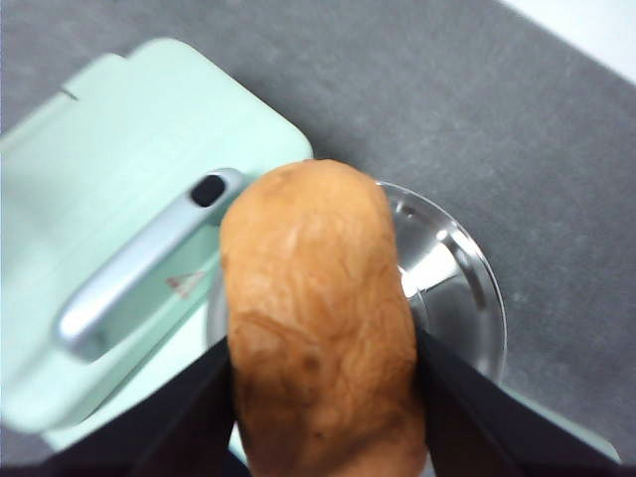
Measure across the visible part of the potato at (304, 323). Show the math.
True span ≈ 4.3 cm
Endpoints: (227, 332), (410, 313)
Apparent span = √((410 - 227)² + (332 - 313)²) = 184 px
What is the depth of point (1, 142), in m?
0.314
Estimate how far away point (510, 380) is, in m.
0.363
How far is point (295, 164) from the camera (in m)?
0.115
